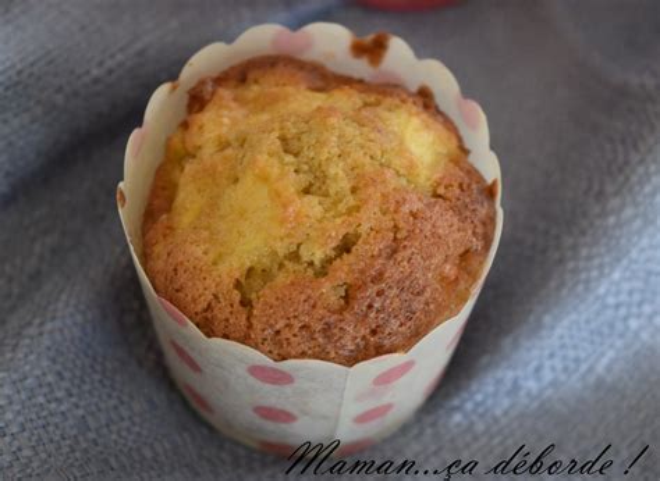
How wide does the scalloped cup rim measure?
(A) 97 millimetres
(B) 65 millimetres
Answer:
B
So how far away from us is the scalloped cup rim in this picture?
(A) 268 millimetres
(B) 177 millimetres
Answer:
A
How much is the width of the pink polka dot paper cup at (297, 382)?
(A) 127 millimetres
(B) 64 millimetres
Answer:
B
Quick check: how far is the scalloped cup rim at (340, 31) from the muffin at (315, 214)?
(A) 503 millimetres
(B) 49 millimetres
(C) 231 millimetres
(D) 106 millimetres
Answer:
B
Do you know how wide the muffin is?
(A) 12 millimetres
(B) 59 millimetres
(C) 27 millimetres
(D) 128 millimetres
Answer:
B
